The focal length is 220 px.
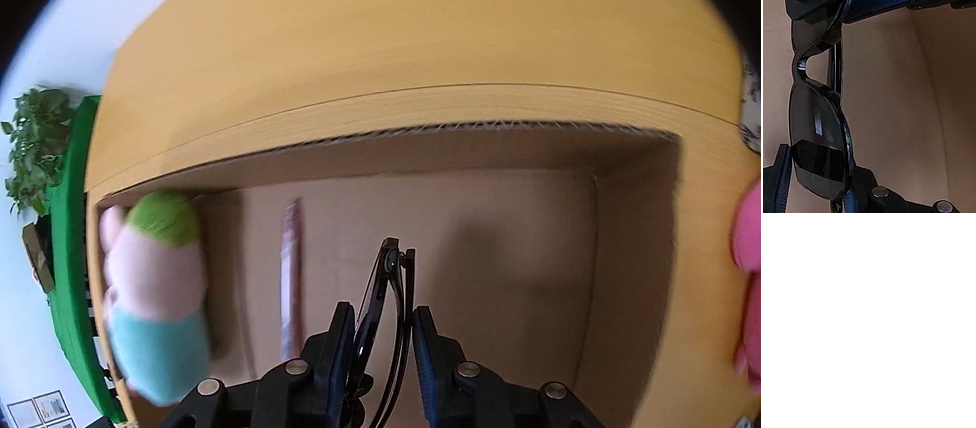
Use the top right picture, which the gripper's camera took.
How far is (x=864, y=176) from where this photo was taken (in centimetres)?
9.9

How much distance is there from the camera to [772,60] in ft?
0.534

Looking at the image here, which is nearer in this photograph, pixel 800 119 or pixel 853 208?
pixel 853 208

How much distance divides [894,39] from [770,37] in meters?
0.124

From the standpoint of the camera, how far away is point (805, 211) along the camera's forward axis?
6.69 inches

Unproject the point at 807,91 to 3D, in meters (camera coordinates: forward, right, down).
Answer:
(0.110, -0.033, -0.008)

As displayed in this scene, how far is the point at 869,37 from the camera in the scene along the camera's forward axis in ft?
0.669

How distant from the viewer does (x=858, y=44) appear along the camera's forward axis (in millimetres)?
199

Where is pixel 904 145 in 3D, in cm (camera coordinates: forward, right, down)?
(21.6, 3.7, 4.0)

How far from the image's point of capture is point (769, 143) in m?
0.159

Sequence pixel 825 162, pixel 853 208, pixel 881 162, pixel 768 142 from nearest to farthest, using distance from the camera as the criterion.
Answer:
pixel 853 208, pixel 825 162, pixel 768 142, pixel 881 162

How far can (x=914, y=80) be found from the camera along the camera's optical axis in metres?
0.226

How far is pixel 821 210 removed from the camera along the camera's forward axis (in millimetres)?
175

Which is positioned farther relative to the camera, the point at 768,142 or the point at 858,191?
the point at 768,142

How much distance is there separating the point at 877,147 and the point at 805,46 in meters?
0.128

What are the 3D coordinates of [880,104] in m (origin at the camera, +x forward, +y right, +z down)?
(0.206, 0.011, -0.002)

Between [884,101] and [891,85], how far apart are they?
18mm

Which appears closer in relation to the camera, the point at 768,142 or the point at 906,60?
the point at 768,142

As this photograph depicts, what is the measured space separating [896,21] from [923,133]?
0.402 feet

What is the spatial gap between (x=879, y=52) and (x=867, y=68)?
0.069ft

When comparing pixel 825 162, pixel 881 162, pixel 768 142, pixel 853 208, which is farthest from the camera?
pixel 881 162

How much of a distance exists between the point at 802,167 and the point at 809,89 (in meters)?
0.046

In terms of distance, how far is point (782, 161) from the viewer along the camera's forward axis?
99 millimetres
